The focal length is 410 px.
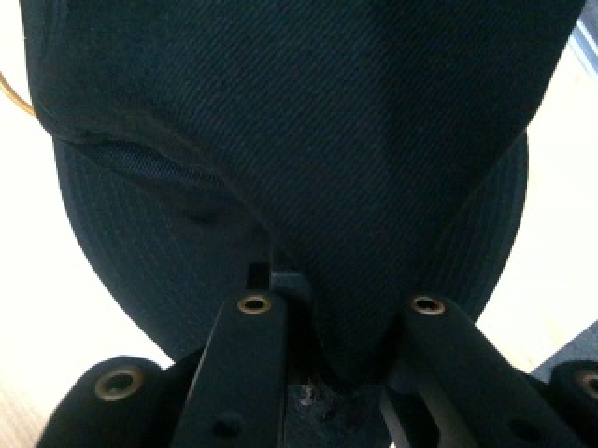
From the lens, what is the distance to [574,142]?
0.34m

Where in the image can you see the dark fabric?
(301, 140)

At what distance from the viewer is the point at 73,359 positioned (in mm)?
282

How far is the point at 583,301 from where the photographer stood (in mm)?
339

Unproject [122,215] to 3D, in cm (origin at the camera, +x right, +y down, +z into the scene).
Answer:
(-6.5, -0.3, 14.5)

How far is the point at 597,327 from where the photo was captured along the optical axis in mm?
1042

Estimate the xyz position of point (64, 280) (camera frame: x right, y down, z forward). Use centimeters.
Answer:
(-17.0, 4.2, 28.5)

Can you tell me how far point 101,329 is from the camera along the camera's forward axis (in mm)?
286

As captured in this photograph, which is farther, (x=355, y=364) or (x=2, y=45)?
(x=2, y=45)

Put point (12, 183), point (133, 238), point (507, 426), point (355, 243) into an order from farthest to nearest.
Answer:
point (12, 183)
point (133, 238)
point (355, 243)
point (507, 426)

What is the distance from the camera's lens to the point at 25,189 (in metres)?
0.28

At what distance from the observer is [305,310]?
0.09 m

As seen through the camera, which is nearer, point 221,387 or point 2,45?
point 221,387

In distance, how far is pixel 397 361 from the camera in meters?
0.08

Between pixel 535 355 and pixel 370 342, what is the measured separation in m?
0.31

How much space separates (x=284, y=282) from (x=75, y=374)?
26.9 centimetres

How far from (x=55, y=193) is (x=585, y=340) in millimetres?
1202
